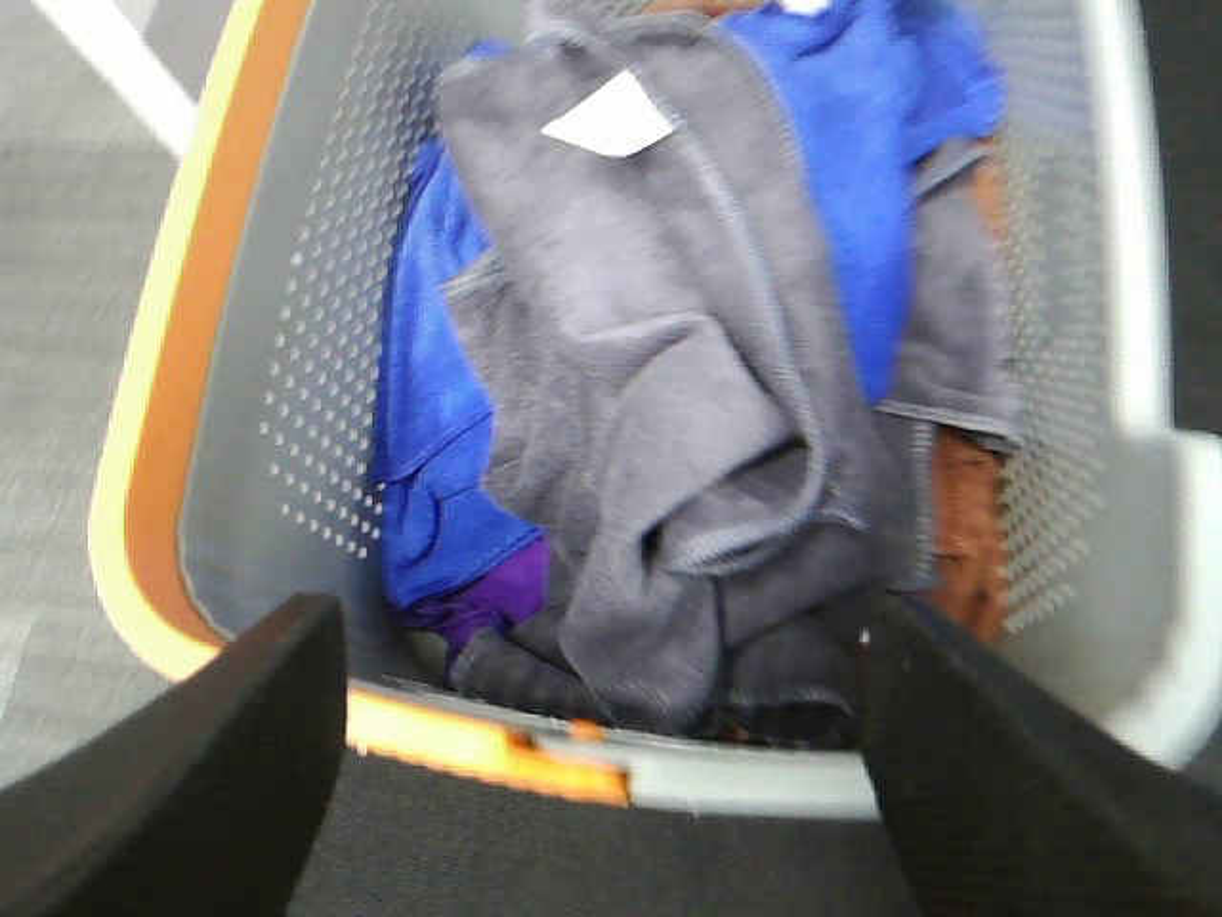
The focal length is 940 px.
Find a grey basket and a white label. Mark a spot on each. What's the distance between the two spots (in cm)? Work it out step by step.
Grey basket: pixel (316, 363), depth ≈ 33.4 cm
White label: pixel (608, 119), depth ≈ 30.8 cm
Gap across the image ≈ 12.9 cm
Depth gap = 33.4 - 30.8 = 2.6 cm
Total distance = √(gap across the image² + depth gap²) = √(12.9² + 2.6²) = 13.2 cm
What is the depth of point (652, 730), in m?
0.28
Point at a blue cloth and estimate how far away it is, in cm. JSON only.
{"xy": [858, 170], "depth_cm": 38.7}
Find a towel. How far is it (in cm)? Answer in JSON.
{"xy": [650, 384], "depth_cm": 28.4}
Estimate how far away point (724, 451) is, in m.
0.27
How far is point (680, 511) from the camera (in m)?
0.26
